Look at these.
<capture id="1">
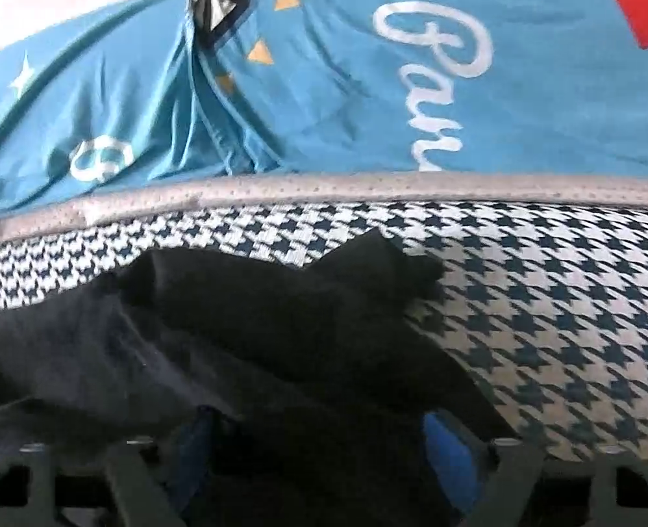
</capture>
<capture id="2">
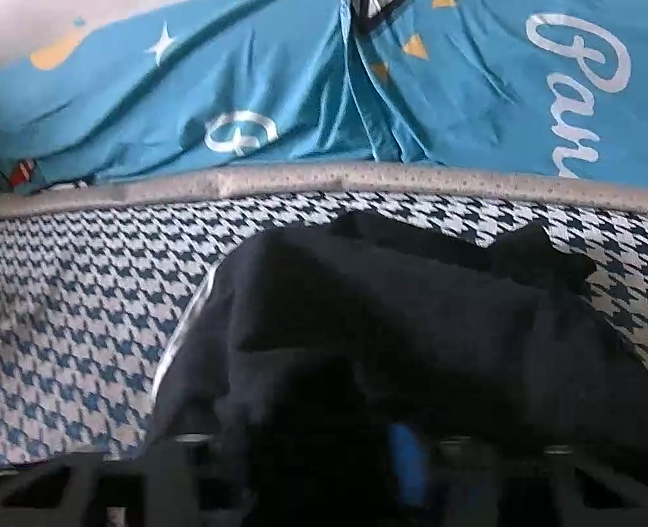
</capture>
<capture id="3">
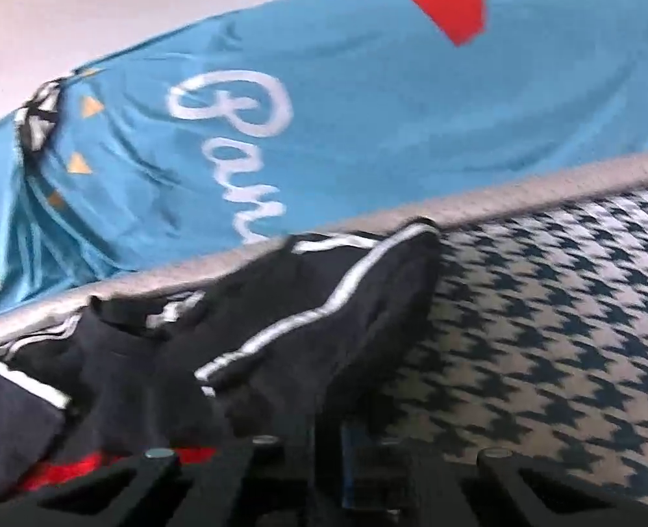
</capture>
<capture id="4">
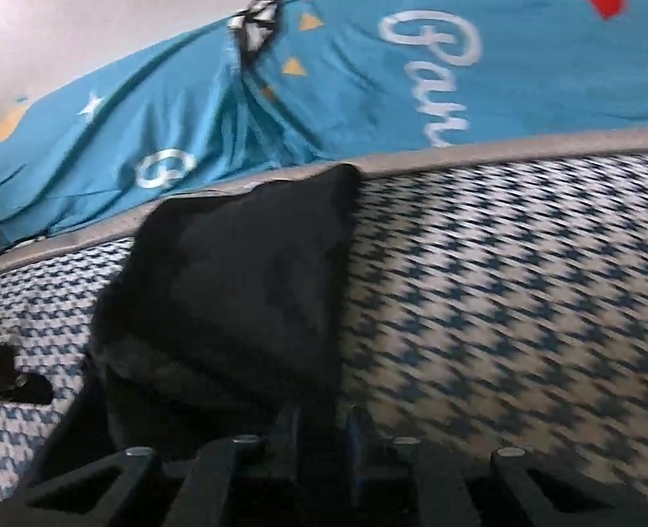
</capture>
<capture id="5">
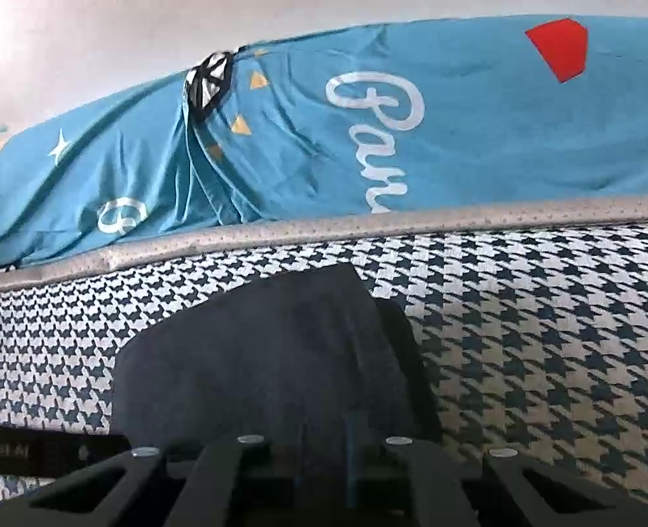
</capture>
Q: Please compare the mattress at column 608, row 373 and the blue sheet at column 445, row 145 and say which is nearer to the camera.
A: That would be the mattress.
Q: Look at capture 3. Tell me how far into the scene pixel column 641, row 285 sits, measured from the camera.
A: 9 in or so.
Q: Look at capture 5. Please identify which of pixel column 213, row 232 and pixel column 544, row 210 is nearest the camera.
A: Closer: pixel column 544, row 210
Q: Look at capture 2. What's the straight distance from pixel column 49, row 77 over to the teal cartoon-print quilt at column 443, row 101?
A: roughly 17 in
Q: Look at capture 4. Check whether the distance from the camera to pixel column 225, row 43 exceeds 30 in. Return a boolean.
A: false
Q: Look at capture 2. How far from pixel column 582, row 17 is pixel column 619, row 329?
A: I'd say 9 in.
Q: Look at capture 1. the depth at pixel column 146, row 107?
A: It's about 14 in away.
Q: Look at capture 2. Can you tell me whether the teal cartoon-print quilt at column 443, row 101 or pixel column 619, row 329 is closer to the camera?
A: Going with pixel column 619, row 329.
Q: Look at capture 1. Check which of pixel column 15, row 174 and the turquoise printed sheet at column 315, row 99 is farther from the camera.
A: Probably pixel column 15, row 174.
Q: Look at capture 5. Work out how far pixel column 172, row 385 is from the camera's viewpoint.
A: Looks like 10 in.
